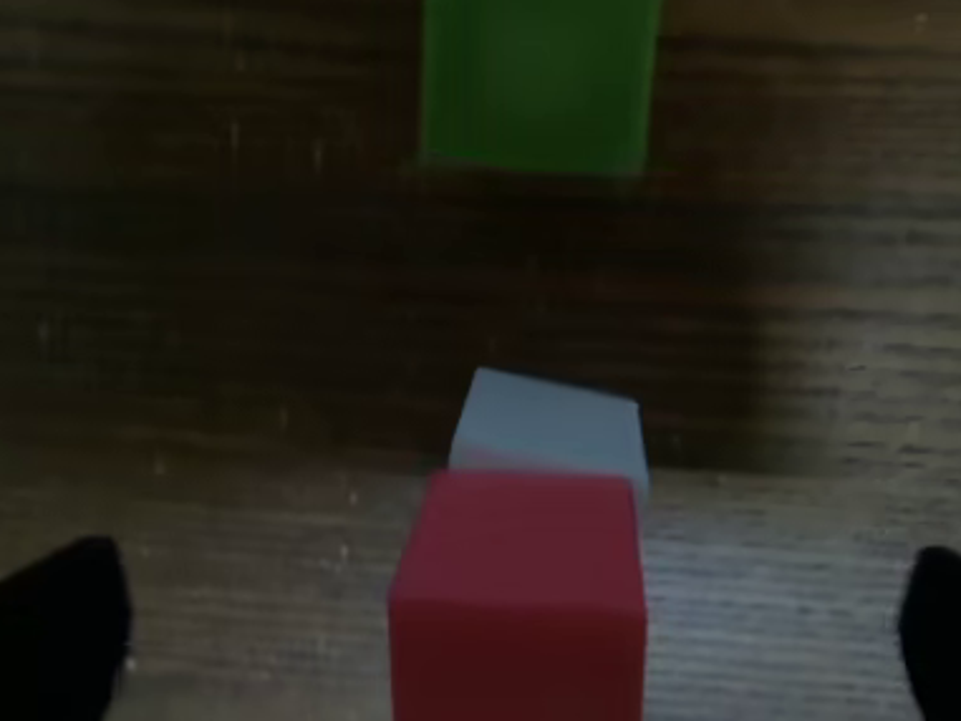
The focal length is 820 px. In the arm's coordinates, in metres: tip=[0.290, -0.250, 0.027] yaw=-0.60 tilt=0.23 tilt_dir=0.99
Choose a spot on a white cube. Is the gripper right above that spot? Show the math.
White cube: pixel (548, 437)
Where the gripper would land: (505, 597)
Gap right in the image ≈ 0.005 m
Gap up in the image ≈ 0.013 m
Image right, in the arm's axes = (cos(yaw), sin(yaw)) = (cos(-0.60), sin(-0.60)) = (0.825, -0.565)
Image up, in the arm's axes = (-sin(yaw), cos(yaw)) = (0.565, 0.825)
Move = gap right * image right + gap up * image up = 0.005 * (0.825, -0.565) + 0.013 * (0.565, 0.825) = (0.011, 0.008) m
Target = tip + move = (0.290, -0.250) + (0.011, 0.008) = (0.301, -0.242) m
Distance to move = sqrt(0.011^2 + 0.008^2) = 0.014 m
Lined up (within 0.02 m)? 0.014 < 0.02, so yes
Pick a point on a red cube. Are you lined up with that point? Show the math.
Red cube: pixel (518, 606)
Where the gripper would land: (505, 597)
Gap right in the image ≈ 0.002 m
Gap up in the image ≈ 0.009 m
Image right, in the arm's axes = (cos(yaw), sin(yaw)) = (cos(-0.60), sin(-0.60)) = (0.825, -0.565)
Image up, in the arm's axes = (-sin(yaw), cos(yaw)) = (0.565, 0.825)
Move = gap right * image right + gap up * image up = 0.002 * (0.825, -0.565) + 0.009 * (0.565, 0.825) = (0.007, 0.006) m
Target = tip + move = (0.290, -0.250) + (0.007, 0.006) = (0.297, -0.244) m
Distance to move = sqrt(0.007^2 + 0.006^2) = 0.009 m
Lined up (within 0.02 m)? 0.009 < 0.02, so yes
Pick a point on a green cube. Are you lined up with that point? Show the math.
Green cube: pixel (546, 46)
Where the gripper would land: (505, 597)
Gap right in the image ≈ 0.004 m
Gap up in the image ≈ 0.063 m
Image right, in the arm's axes = (cos(yaw), sin(yaw)) = (cos(-0.60), sin(-0.60)) = (0.825, -0.565)
Image up, in the arm's axes = (-sin(yaw), cos(yaw)) = (0.565, 0.825)
Move = gap right * image right + gap up * image up = 0.004 * (0.825, -0.565) + 0.063 * (0.565, 0.825) = (0.039, 0.050) m
Target = tip + move = (0.290, -0.250) + (0.039, 0.050) = (0.329, -0.200) m
Distance to move = sqrt(0.039^2 + 0.050^2) = 0.063 m
Lined up (within 0.02 m)? 0.063 >= 0.02, so no
